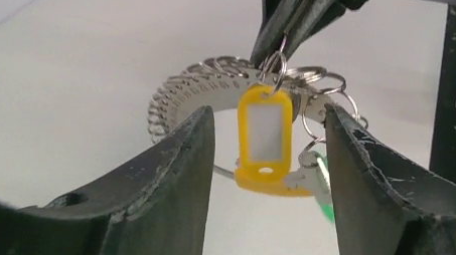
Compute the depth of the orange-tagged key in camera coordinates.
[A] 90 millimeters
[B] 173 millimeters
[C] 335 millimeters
[B] 173 millimeters
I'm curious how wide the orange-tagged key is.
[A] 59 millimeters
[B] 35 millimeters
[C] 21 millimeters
[C] 21 millimeters
